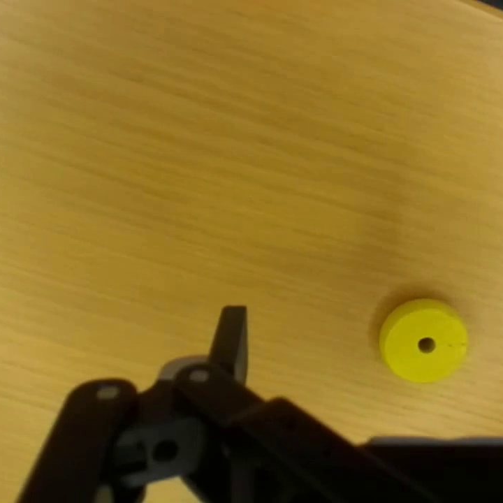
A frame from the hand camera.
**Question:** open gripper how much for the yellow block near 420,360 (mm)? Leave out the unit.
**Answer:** 38

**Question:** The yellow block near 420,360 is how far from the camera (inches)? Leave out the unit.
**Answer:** 8.6

